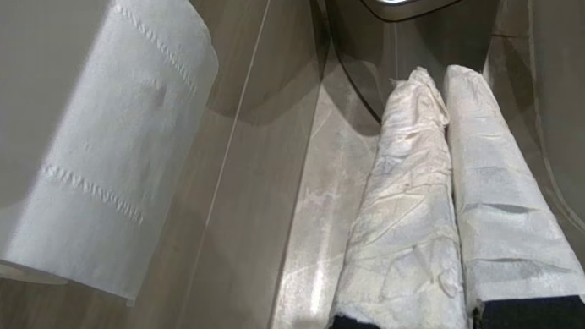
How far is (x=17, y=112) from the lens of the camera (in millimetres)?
155

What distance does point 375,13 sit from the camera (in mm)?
559

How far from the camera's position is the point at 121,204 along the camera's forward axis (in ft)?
0.598

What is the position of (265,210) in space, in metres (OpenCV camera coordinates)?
(-0.027, 0.052, 0.660)

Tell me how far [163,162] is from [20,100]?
0.054 meters

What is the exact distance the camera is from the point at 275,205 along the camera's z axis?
2.254 feet

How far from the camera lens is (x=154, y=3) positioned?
181 millimetres

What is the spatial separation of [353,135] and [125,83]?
65.6 centimetres

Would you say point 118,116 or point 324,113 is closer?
point 118,116

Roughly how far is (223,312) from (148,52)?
0.419 meters

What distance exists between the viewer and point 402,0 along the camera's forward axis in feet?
1.745

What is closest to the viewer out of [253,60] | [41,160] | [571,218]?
[41,160]

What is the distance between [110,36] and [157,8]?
0.068 ft

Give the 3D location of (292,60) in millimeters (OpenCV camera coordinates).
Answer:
(2, -131, 690)

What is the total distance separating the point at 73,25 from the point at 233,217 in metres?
0.406

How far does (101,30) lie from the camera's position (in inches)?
6.62

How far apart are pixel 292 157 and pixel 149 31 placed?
1.839 ft

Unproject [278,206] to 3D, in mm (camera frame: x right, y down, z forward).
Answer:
(-14, 52, 704)

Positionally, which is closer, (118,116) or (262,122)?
(118,116)

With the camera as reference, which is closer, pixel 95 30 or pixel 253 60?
pixel 95 30

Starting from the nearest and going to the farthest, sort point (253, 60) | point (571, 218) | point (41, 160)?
1. point (41, 160)
2. point (253, 60)
3. point (571, 218)

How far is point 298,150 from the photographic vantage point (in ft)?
2.539

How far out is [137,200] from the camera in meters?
0.190
